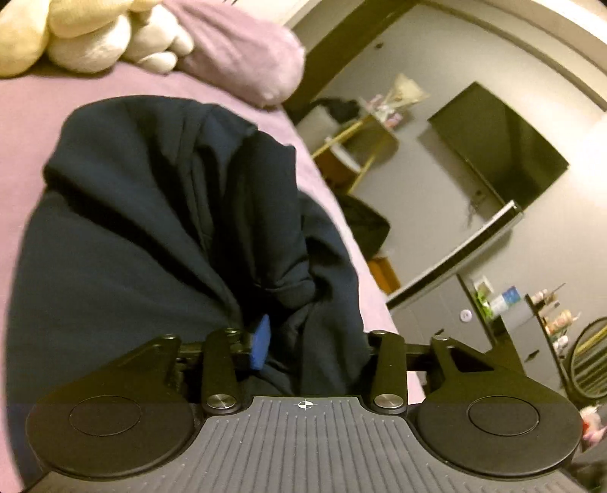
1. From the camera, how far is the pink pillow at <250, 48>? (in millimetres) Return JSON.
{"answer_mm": 599}
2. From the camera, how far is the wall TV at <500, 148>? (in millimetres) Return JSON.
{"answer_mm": 1385}
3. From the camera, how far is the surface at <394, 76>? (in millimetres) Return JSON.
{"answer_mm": 2164}
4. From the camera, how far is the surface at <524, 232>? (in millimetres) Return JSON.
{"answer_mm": 1253}
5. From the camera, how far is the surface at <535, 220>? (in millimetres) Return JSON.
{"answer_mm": 1212}
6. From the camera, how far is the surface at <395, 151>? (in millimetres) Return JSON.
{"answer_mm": 2062}
